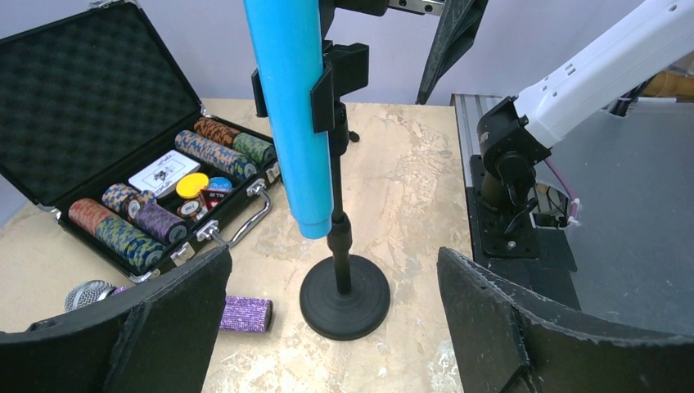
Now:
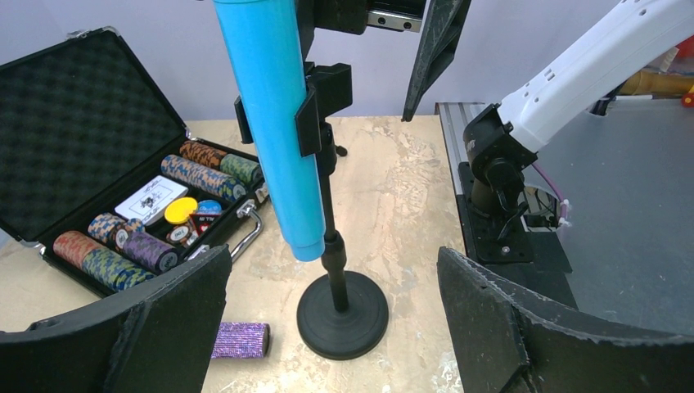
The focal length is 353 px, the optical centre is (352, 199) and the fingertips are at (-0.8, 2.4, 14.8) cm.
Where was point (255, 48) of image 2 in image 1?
[276, 20]
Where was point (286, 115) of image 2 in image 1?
[302, 90]
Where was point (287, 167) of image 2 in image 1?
[299, 143]
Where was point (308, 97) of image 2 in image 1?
[324, 74]
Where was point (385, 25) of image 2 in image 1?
[406, 8]
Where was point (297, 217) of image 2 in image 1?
[306, 194]
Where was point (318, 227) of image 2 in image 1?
[326, 205]
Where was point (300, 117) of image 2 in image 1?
[315, 93]
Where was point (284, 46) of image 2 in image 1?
[304, 21]
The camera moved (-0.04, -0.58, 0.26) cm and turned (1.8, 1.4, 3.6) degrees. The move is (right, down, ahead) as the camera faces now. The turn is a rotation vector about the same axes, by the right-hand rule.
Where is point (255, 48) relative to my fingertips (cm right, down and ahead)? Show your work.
In image 1: (276, 20)
Lens distortion: small
Corrected for the turn = (276, 20) rotated by (-1.8, -1.4, -3.6) degrees = (257, 38)
Disparity in y = 38 - 48 = -10 px
Pixels from centre = 38 - 199 = -161 px
Depth = (focal length × move down - pixels from centre × move ahead) / disparity = (353 × (-0.58) - (-161) × 0.26) / (-10) = (-204.74 - (-41.86)) / (-10) = -162.88 / (-10) = 16.3 cm
Right of the camera = (x - centre x) × depth / focal length = (255 - 352) × 16.3 / 353 = -4.5 cm
Down from the camera = (y - centre y) × depth / focal length = (48 - 199) × 16.3 / 353 = -7.0 cm
From the fingertips = (right, down, depth) - fingertips = (-4.5, -7.0, 16.3) - (-0.8, 2.4, 14.8) = (-3.7, -9.4, 1.5) cm
Would the fingertips close on that exact spot? no
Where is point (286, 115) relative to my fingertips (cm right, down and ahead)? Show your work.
In image 1: (302, 90)
Lens distortion: small
Corrected for the turn = (302, 90) rotated by (-1.8, -1.4, -3.6) degrees = (287, 105)
Disparity in y = 105 - 115 = -10 px
Pixels from centre = 105 - 199 = -94 px
Depth = (focal length × move down - pixels from centre × move ahead) / disparity = (353 × (-0.58) - (-94) × 0.26) / (-10) = (-204.74 - (-24.44)) / (-10) = -180.3 / (-10) = 18.0 cm
Right of the camera = (x - centre x) × depth / focal length = (286 - 352) × 18.0 / 353 = -3.4 cm
Down from the camera = (y - centre y) × depth / focal length = (115 - 199) × 18.0 / 353 = -4.3 cm
From the fingertips = (right, down, depth) - fingertips = (-3.4, -4.3, 18.0) - (-0.8, 2.4, 14.8) = (-2.6, -6.7, 3.2) cm
Would the fingertips close on that exact spot? no
